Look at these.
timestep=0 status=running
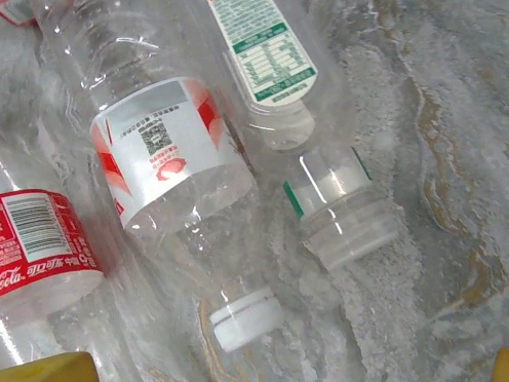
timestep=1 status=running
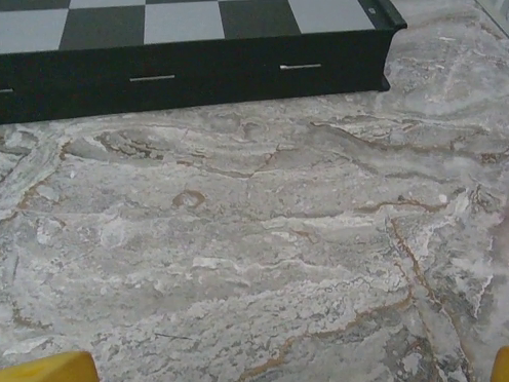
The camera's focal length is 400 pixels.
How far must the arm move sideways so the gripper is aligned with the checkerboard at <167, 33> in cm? left: 6.3 cm
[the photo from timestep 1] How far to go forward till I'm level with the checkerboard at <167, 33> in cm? approximately 15.4 cm
